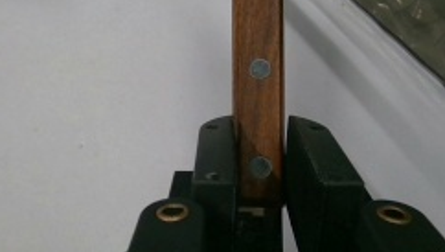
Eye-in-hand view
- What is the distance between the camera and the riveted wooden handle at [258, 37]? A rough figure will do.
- 4 inches
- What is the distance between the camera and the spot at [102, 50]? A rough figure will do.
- 7 inches
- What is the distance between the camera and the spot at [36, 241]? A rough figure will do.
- 5 inches
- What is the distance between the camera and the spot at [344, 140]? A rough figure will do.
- 6 inches
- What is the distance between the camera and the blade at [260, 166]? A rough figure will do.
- 3 inches
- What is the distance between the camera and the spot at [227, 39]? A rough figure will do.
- 7 inches
